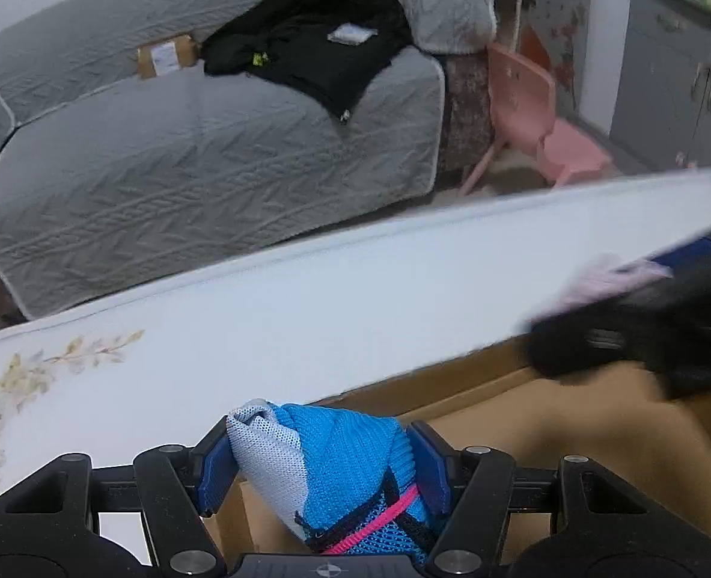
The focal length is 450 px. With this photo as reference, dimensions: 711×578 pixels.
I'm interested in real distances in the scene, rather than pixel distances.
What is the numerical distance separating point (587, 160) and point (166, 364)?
961 millimetres

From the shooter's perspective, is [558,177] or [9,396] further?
[558,177]

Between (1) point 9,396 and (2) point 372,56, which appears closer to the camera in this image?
(1) point 9,396

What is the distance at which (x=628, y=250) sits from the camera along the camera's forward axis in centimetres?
36.7

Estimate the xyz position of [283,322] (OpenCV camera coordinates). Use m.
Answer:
(-0.051, 0.024, 0.325)

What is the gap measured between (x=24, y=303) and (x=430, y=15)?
110.8 cm

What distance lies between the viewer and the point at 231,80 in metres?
0.923

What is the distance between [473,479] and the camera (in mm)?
86

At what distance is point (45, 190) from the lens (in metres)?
0.744

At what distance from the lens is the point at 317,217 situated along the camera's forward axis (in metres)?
1.005

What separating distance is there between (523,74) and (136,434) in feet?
2.857

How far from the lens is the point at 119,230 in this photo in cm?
85.2

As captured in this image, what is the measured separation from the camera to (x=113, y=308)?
0.348 metres

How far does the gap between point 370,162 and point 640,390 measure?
2.645 feet

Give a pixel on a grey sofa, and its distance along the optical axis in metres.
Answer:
(186, 158), 0.829 metres

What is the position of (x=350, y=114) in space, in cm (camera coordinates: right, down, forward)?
(-0.8, -35.9, 88.9)

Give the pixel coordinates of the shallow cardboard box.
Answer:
(617,441)

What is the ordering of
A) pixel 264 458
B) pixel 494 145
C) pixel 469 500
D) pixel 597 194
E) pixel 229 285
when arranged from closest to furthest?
pixel 469 500, pixel 264 458, pixel 229 285, pixel 597 194, pixel 494 145

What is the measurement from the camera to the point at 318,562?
0.195ft
